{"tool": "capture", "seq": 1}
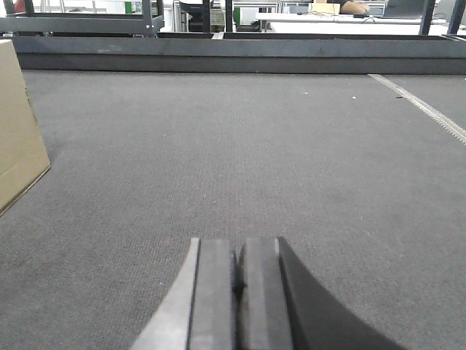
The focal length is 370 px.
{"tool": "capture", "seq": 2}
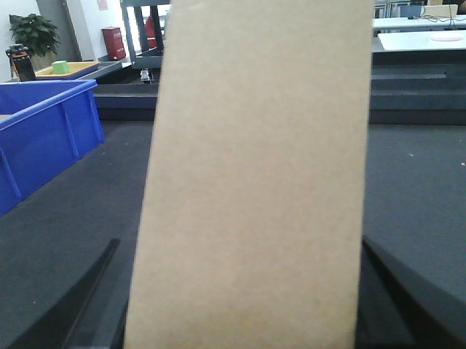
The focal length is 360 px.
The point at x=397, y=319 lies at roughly 83 mm from the camera.
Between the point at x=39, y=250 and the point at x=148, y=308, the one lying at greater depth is the point at x=39, y=250.
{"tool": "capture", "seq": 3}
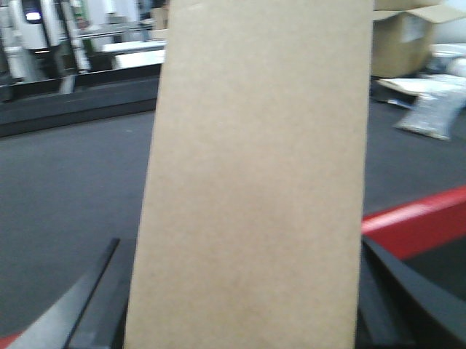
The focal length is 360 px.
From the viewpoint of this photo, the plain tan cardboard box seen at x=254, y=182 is 81 mm away.
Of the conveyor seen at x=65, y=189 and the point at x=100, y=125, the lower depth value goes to the conveyor seen at x=65, y=189.
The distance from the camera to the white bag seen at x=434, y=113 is 922 mm.
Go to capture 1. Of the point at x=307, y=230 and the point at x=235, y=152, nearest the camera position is the point at x=307, y=230.
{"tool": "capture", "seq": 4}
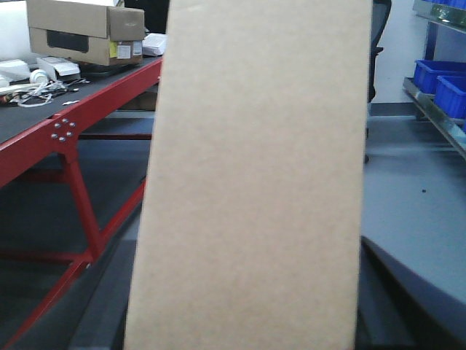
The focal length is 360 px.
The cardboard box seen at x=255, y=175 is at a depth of 79 mm.
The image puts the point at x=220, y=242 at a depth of 77 mm.
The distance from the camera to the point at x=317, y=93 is 81 mm.
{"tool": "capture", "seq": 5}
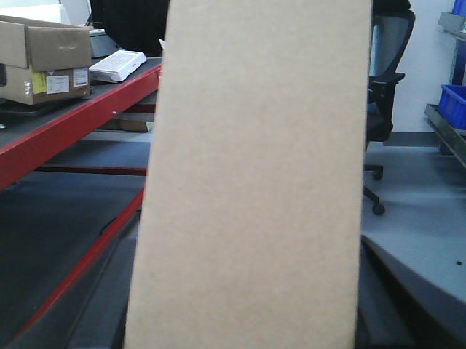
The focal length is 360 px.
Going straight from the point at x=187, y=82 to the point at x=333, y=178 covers 39 mm.
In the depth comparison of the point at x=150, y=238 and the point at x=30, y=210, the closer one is the point at x=150, y=238.
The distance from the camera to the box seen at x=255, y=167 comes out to 79 mm.
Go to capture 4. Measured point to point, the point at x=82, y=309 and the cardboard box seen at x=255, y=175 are 46 mm apart.
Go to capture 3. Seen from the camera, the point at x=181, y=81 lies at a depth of 86 mm.
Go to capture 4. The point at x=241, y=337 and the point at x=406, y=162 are 2227 mm apart.
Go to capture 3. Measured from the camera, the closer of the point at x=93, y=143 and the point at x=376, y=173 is the point at x=376, y=173.
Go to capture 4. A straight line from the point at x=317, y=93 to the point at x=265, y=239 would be 35 mm long.
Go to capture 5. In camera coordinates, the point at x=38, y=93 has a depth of 1045 mm.
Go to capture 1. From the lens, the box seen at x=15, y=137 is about 412 mm away.
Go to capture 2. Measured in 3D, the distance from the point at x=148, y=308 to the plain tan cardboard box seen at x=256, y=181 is 39 mm.
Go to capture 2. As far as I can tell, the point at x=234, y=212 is 83 mm from the camera.
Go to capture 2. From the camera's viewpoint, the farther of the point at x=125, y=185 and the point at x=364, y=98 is the point at x=125, y=185.
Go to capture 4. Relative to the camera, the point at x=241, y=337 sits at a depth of 76 mm.
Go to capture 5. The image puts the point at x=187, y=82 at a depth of 82 mm.
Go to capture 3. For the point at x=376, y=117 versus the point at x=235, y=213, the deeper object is the point at x=376, y=117.
